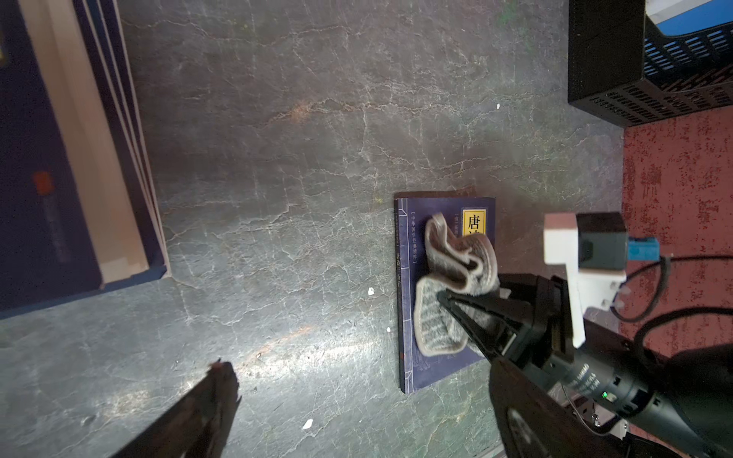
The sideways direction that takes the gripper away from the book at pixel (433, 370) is left.
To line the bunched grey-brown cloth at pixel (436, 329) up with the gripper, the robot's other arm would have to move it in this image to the left.
